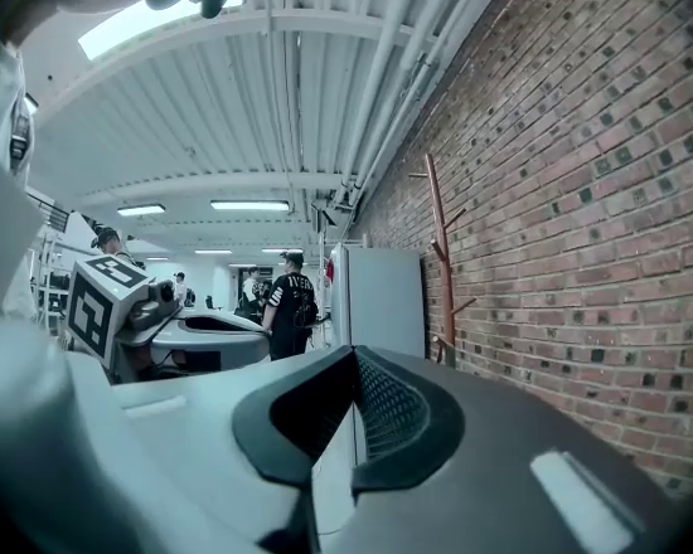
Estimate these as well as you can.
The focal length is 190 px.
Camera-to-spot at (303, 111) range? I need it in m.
1.46 m
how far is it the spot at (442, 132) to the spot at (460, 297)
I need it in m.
1.00 m
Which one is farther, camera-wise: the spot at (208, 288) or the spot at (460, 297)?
the spot at (208, 288)
